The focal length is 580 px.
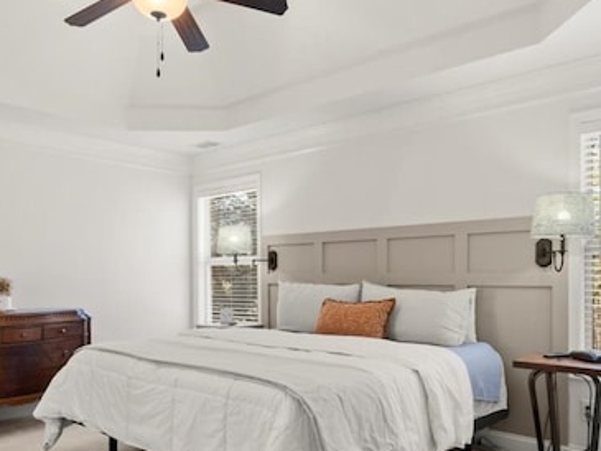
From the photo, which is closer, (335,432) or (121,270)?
(335,432)

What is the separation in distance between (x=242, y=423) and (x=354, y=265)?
8.54 ft

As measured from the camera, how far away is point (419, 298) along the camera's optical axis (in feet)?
13.2

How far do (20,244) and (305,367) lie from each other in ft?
10.8

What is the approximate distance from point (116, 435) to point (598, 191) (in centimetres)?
328

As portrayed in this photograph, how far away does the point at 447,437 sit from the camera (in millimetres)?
2999

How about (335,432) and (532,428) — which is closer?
(335,432)

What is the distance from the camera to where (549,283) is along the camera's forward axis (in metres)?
3.88

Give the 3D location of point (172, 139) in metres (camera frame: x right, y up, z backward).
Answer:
(-1.24, 0.82, -5.62)

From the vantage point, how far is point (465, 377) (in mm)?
3347

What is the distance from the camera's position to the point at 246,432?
2.49m

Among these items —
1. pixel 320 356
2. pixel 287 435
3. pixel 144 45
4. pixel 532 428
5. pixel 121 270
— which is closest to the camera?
pixel 287 435

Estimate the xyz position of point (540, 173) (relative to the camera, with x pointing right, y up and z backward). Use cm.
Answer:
(160, 33, -401)

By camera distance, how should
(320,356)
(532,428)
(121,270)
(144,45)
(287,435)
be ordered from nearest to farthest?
1. (287,435)
2. (320,356)
3. (532,428)
4. (144,45)
5. (121,270)

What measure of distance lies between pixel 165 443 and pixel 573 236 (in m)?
2.75

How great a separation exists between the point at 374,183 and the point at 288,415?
2.88 metres

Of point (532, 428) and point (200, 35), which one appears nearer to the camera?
point (200, 35)

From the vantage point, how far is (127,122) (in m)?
5.23

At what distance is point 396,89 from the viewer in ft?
14.2

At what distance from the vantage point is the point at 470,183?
14.3 feet

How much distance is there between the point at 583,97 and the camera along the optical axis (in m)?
3.89

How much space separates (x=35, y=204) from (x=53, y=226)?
24 cm

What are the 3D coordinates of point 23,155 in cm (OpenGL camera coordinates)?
(-242, 60, -504)
